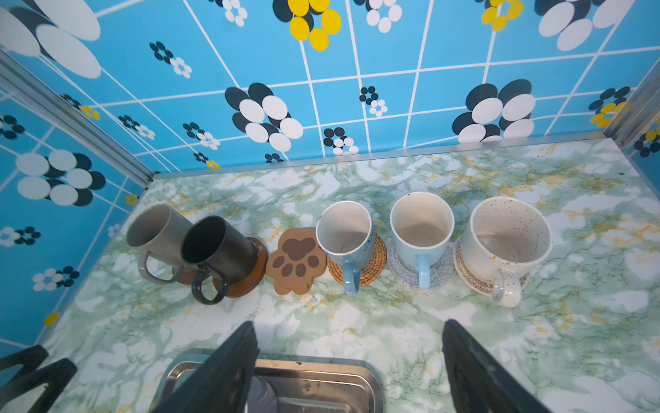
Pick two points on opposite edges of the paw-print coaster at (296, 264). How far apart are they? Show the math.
Actual size ≈ 11.9 cm
Edge pixels: (295, 228), (297, 294)
Apparent size = √((297 - 295)² + (294 - 228)²) = 66 px
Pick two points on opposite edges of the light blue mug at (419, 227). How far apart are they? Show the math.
Actual size ≈ 10.0 cm
Edge pixels: (406, 263), (432, 194)
Apparent size = √((432 - 406)² + (263 - 194)²) = 74 px
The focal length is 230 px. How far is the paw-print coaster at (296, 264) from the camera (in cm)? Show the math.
Distance from the camera = focal length × actual size / apparent size = 230 × 11.9 / 66 = 41.5 cm
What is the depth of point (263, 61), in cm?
43.7
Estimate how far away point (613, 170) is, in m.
0.40
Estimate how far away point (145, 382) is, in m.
0.38
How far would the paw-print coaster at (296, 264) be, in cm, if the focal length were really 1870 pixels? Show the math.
Distance from the camera = focal length × actual size / apparent size = 1870 × 11.9 / 66 = 337.2 cm
